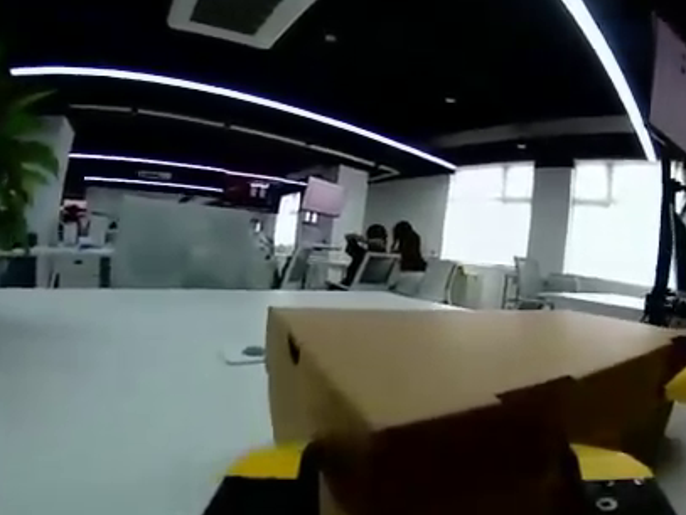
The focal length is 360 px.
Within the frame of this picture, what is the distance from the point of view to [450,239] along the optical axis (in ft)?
19.56

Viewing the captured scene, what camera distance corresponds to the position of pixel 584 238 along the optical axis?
4.17 meters

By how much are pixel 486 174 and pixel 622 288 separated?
2980 millimetres

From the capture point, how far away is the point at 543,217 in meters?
4.71

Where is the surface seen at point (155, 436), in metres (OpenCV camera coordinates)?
(-0.140, 0.115, 0.201)

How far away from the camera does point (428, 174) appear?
20.026ft

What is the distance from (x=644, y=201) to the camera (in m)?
3.47

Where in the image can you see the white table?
(71, 426)

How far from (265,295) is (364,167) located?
19.245ft

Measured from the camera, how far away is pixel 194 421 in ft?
0.77

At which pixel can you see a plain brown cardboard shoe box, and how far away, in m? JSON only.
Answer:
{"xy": [467, 426], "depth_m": 0.083}

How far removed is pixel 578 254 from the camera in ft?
13.80

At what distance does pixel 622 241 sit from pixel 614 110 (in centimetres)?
184.2

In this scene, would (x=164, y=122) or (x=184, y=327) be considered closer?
(x=184, y=327)

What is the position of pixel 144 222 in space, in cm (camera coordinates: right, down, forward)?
(-59.5, -11.4, 92.8)

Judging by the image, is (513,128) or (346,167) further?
(346,167)

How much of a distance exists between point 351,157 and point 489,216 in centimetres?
261.4

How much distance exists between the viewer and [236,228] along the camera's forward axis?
3.588ft

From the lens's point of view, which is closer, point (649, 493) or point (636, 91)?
point (649, 493)
